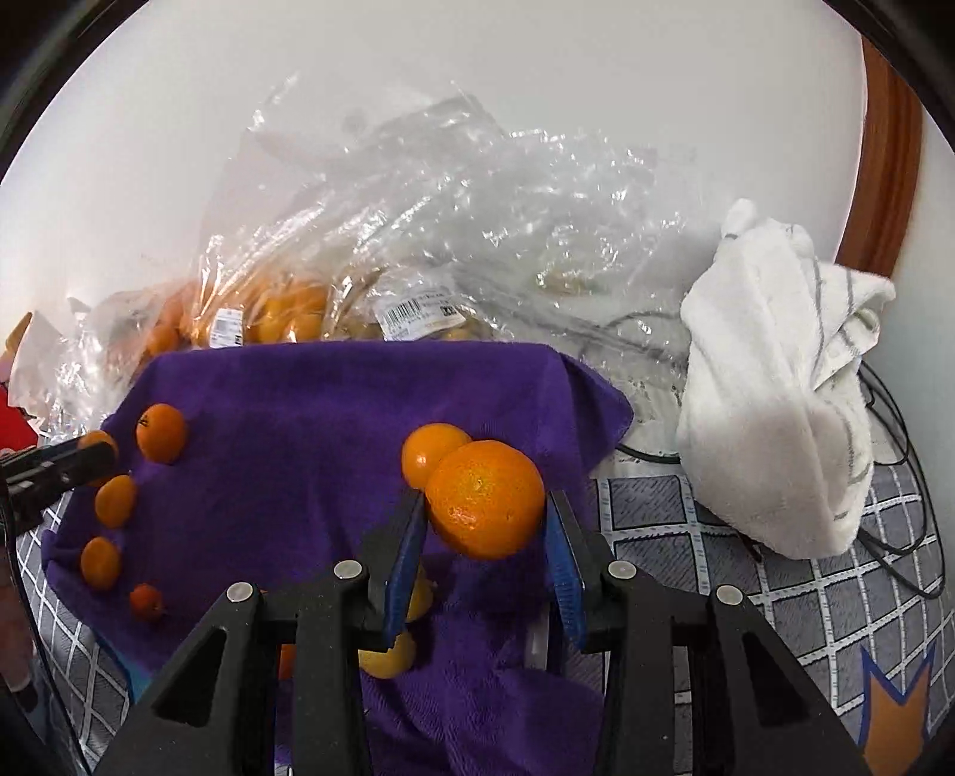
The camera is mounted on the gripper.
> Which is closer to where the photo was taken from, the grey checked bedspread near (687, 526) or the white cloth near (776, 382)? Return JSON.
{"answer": "white cloth"}
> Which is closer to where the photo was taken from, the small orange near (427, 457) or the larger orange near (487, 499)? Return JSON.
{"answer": "larger orange"}
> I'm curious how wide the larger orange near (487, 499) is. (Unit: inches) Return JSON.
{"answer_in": 1.4}
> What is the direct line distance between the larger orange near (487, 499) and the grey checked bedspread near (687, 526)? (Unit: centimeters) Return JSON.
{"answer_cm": 10.8}
